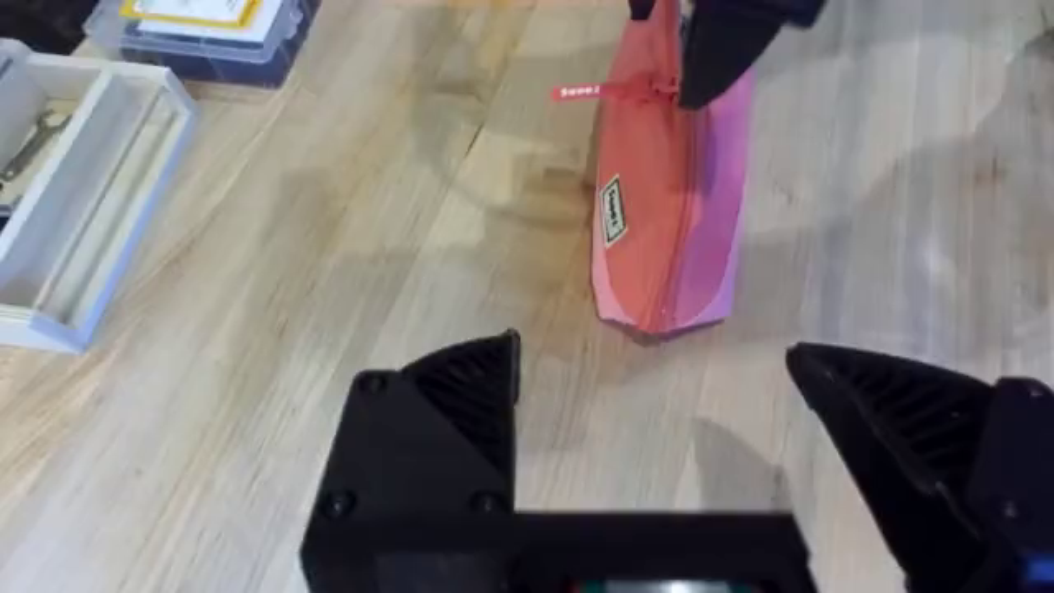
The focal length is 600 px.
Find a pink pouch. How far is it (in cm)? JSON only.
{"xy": [671, 163], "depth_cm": 29.8}
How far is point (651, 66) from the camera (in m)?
0.319
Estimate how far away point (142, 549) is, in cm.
30.0
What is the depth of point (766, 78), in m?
0.434
